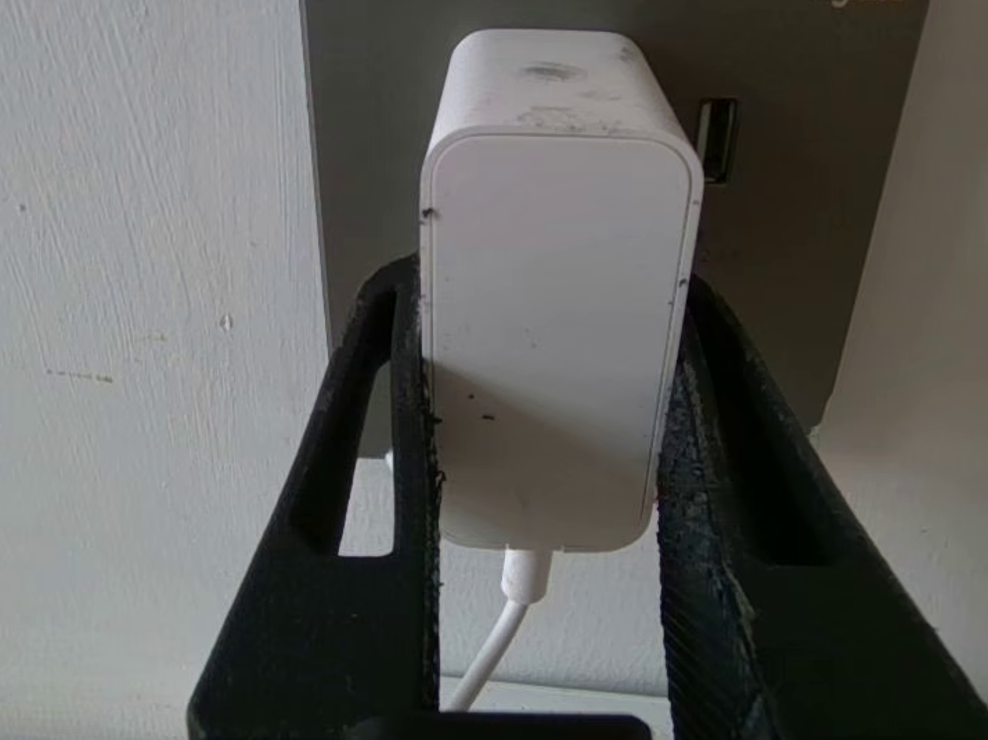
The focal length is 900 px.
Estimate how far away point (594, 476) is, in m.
0.11
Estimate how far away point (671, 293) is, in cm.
10.0
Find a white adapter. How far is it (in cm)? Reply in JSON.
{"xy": [556, 288], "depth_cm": 10.0}
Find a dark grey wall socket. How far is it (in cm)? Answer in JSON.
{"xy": [815, 162], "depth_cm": 13.6}
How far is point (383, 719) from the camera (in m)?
0.07
